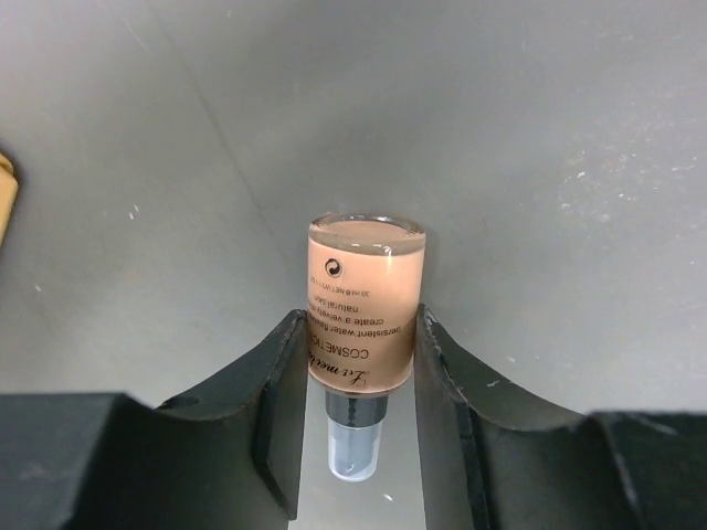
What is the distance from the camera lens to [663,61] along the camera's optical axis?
0.11 metres

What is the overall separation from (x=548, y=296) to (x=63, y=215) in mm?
212

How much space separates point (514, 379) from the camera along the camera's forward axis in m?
0.16

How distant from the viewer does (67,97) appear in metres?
0.18

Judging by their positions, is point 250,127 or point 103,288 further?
point 103,288

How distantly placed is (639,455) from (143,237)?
7.78 inches

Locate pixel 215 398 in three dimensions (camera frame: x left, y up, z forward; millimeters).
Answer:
(26, -24, 77)

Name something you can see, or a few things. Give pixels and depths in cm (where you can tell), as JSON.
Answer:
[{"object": "beige glass bottle", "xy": [365, 277]}, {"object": "grey table", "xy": [530, 133], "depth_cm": 12.9}]

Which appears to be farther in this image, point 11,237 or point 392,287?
point 11,237

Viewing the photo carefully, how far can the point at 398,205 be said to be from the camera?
0.15 m

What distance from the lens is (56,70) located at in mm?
175

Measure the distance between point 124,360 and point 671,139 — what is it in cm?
24.5

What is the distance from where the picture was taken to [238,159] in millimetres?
162

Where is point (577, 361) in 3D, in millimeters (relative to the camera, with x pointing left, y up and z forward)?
(-75, -33, 147)

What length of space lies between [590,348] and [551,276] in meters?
0.03

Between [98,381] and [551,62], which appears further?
[98,381]

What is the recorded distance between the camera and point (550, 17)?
0.389 feet

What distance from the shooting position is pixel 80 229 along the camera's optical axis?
0.654 feet
